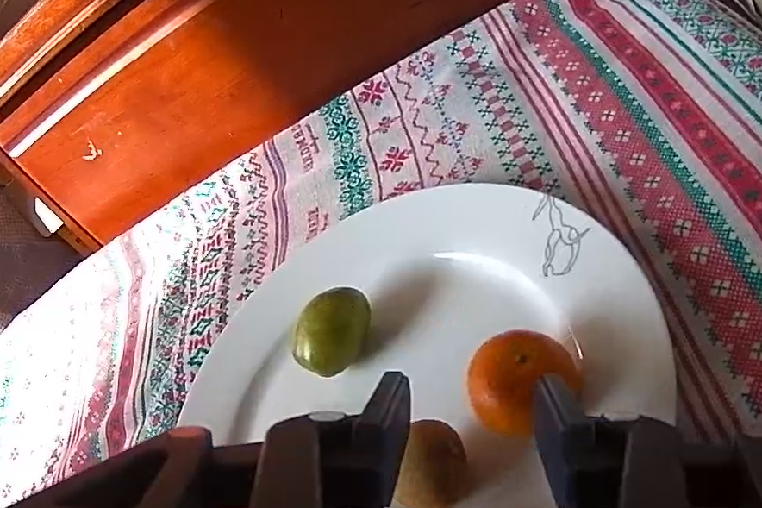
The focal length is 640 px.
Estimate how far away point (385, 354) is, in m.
0.24
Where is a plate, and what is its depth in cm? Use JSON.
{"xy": [474, 226], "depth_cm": 25.3}
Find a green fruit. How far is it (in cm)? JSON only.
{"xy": [331, 331], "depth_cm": 23.2}
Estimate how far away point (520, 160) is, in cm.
28.1
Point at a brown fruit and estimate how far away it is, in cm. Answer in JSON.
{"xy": [432, 462], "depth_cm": 17.9}
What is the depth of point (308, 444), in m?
0.09
